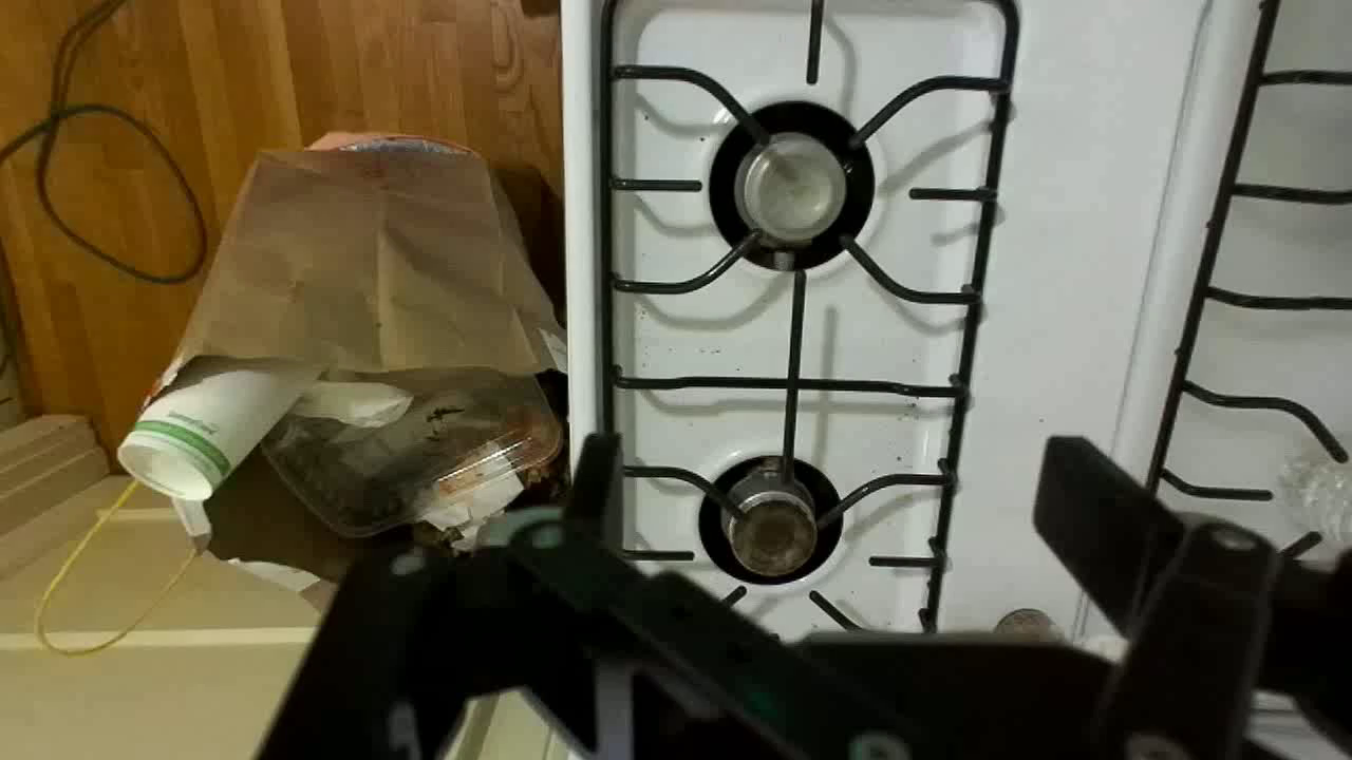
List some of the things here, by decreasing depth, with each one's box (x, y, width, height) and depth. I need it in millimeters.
1. clear plastic container: [262, 369, 300, 168], 738 mm
2. white paper cup: [117, 357, 204, 144], 564 mm
3. white gas stove: [563, 0, 789, 640], 485 mm

